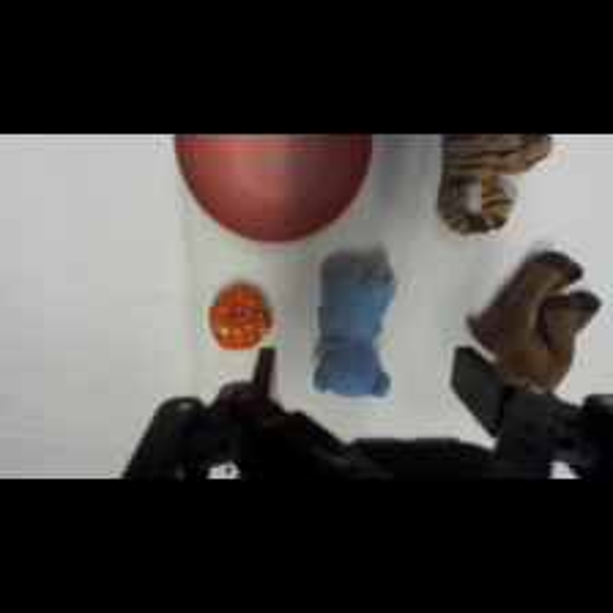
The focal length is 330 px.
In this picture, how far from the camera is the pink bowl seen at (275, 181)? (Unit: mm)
roughly 346 millimetres

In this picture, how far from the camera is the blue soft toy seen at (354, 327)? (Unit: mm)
roughly 350 millimetres

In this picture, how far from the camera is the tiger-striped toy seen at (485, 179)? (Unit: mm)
roughly 302 millimetres

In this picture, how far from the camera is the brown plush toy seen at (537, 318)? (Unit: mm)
roughly 374 millimetres

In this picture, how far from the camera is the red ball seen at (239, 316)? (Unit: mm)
roughly 352 millimetres

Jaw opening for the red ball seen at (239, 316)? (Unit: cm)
roughly 6.3 centimetres

